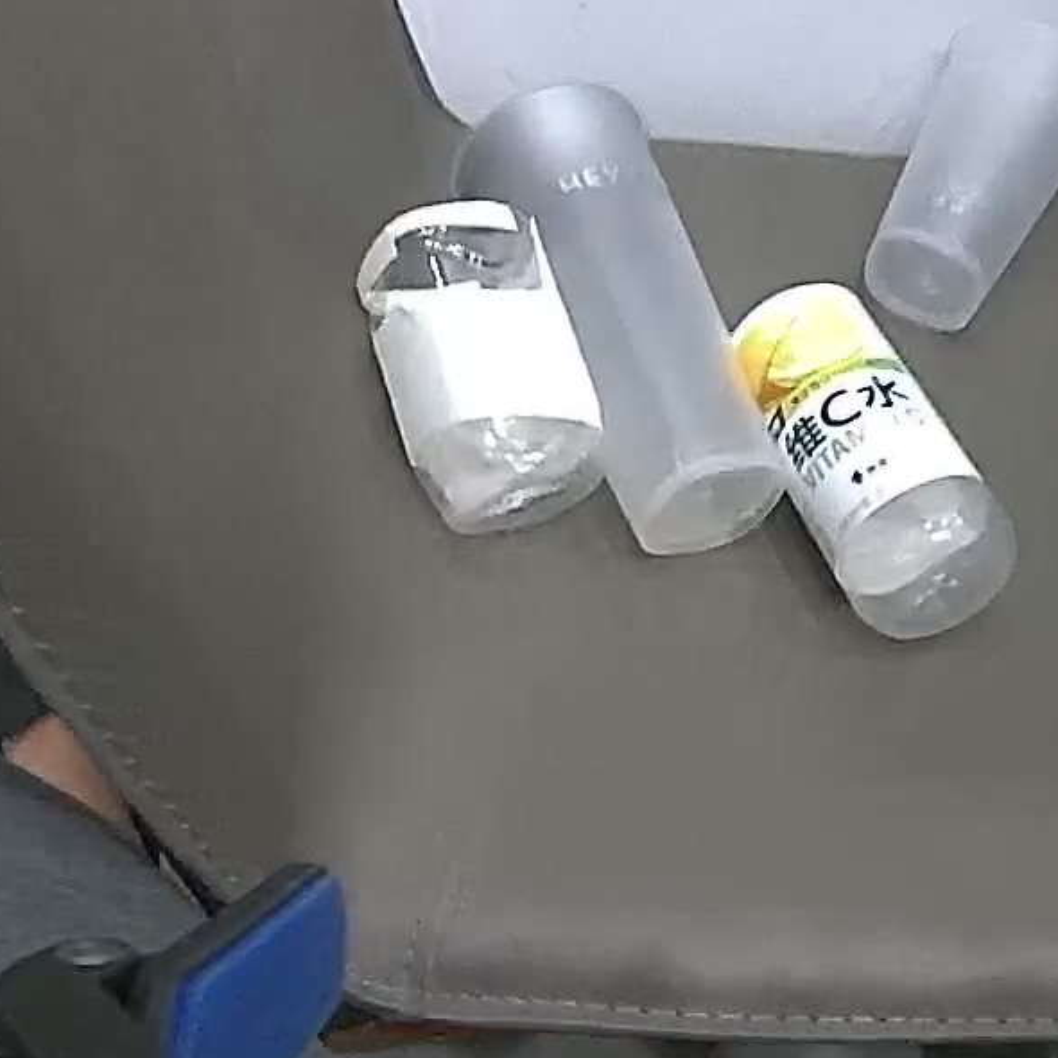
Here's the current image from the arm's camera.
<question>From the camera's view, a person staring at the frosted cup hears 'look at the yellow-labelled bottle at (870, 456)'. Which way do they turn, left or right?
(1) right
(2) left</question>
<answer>1</answer>
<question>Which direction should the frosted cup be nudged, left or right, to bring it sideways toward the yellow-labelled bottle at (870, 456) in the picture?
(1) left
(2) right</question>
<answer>2</answer>
